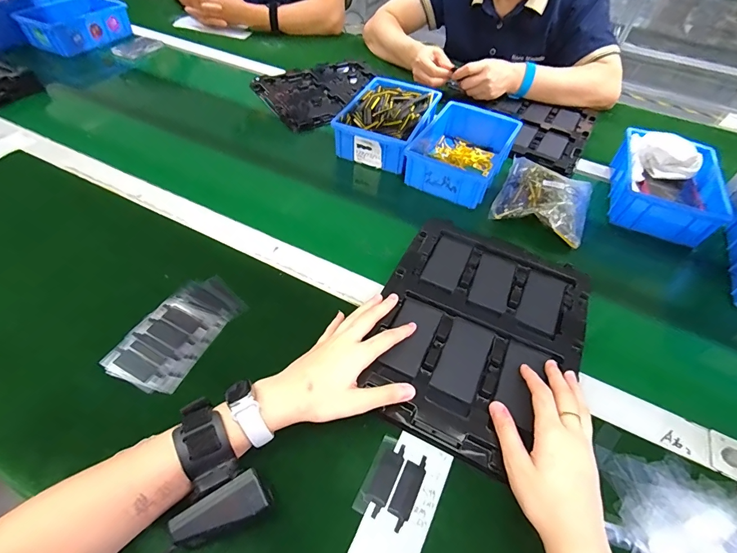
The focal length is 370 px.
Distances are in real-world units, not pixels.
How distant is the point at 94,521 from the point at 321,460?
0.552 feet

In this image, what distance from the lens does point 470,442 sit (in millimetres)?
340

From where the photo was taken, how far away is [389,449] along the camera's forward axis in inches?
13.68

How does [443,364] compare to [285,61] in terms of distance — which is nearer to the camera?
[443,364]

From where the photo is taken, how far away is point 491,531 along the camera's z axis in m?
0.305

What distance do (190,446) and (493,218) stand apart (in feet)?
1.541

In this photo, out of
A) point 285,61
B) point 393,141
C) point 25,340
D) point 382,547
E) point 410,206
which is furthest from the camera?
point 285,61

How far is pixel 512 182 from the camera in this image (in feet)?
1.949

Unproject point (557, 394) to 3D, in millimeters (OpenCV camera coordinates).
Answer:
(172, 107, 337)

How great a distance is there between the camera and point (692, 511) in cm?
32.8

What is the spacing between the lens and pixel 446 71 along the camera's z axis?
30.39 inches

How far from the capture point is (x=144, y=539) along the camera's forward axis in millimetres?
291

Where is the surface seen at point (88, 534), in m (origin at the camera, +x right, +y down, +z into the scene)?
(-0.195, 0.179, 0.258)

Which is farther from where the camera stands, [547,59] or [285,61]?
[285,61]

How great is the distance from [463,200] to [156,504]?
51.3 cm

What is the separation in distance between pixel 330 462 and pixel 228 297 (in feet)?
0.737

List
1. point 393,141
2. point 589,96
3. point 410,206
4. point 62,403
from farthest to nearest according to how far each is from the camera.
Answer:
1. point 589,96
2. point 410,206
3. point 393,141
4. point 62,403

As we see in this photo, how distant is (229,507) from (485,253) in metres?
0.392

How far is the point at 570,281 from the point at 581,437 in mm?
211

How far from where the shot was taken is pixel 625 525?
0.318m

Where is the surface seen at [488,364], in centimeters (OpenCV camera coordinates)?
(12.3, 9.1, 38.2)

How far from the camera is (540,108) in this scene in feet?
2.647

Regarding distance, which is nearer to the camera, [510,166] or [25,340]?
[25,340]
